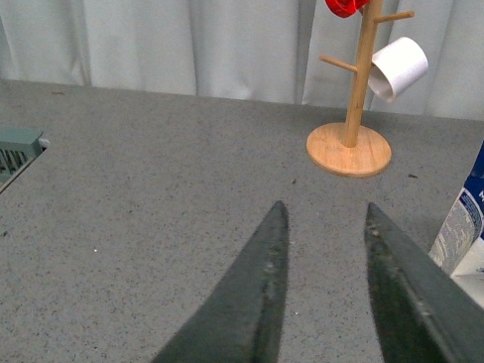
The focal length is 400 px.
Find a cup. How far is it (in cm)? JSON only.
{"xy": [400, 63], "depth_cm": 52.6}
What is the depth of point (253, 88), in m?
0.727
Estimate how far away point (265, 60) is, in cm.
69.4
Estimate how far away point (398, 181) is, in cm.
56.5
